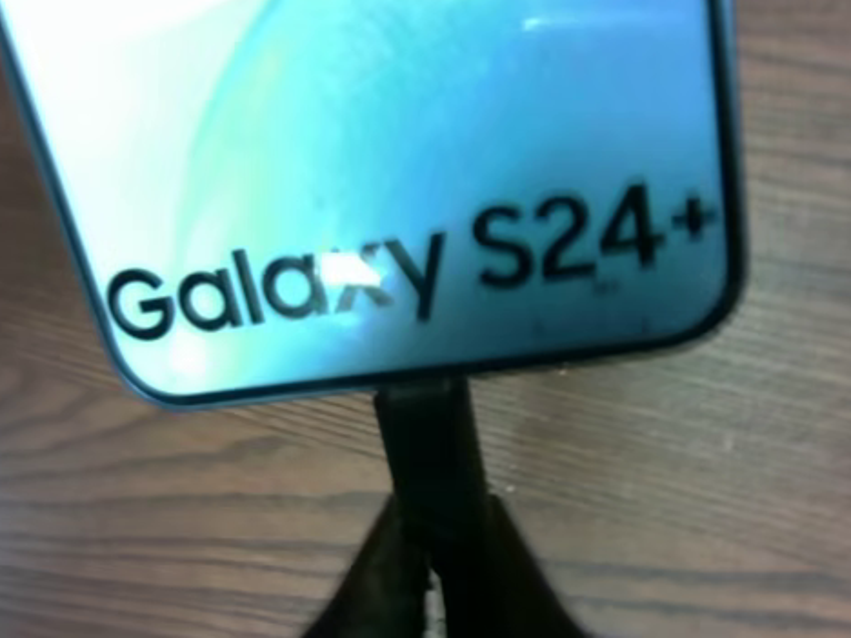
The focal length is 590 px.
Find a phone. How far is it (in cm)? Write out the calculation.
Location: (397, 177)
Opposite edges: (53, 195), (740, 195)
Size in the image = 740 - 53 = 687 px
Real size ≈ 7.2 cm
Depth = focal length * real size / size in the image = 590 * 7.2 / 687 = 6.2 cm
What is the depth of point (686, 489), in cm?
18.1
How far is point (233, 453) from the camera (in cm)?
21.3
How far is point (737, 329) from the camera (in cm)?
18.4
